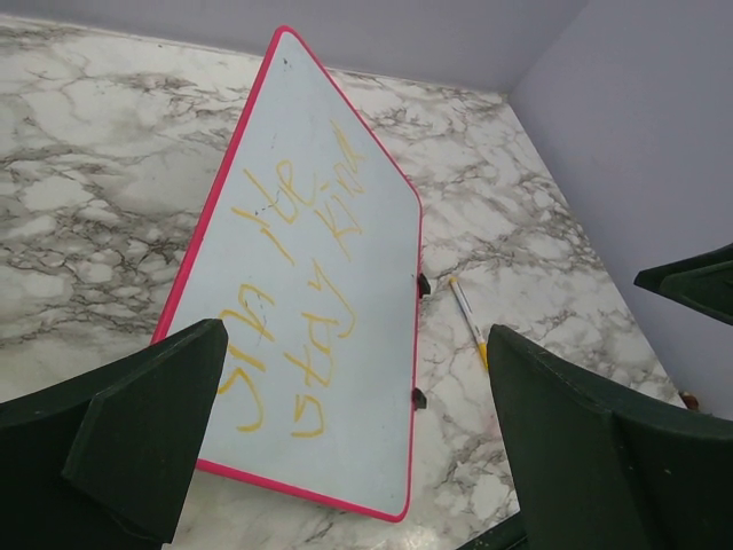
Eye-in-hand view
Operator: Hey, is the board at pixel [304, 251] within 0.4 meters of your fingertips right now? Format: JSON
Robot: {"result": true}
